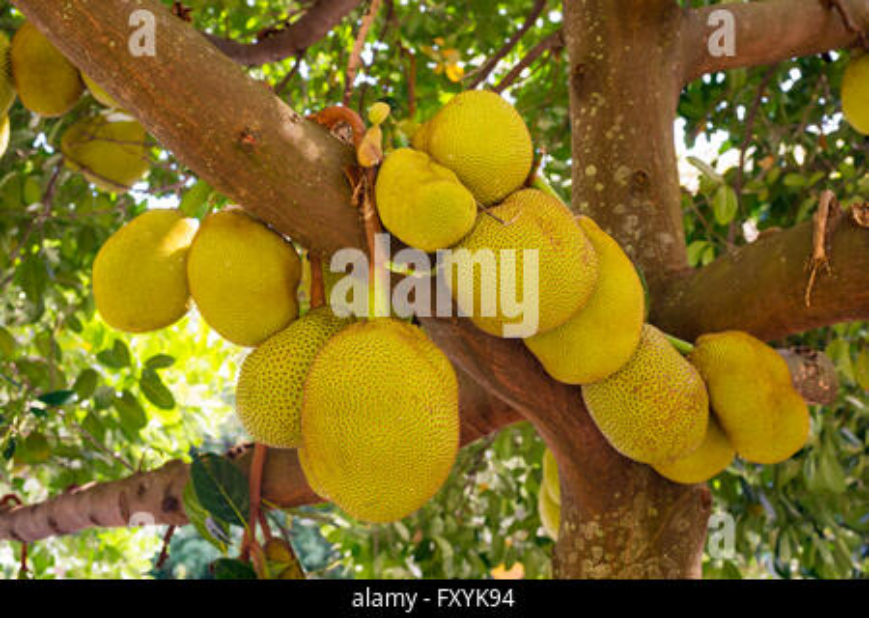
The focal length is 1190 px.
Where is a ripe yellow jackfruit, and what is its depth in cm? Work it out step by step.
Location: (379, 420)
Edges: (371, 520), (387, 319)
Size in the image = sqrt((387 - 371)^2 + (520 - 319)^2) = 202 px
Physical size: about 30.6 cm
Distance from the camera = focal length * physical size / size in the image = 1190 * 30.6 / 202 = 180.3 cm
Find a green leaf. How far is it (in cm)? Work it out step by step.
Location: (221, 489)
Edges: (197, 456), (246, 524)
Size in the image = sqrt((246 - 197)^2 + (524 - 456)^2) = 84 px
Physical size: about 16.0 cm
Distance from the camera = focal length * physical size / size in the image = 1190 * 16.0 / 84 = 226.7 cm
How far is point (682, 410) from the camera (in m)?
2.182
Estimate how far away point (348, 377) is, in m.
1.804
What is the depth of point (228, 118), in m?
1.855
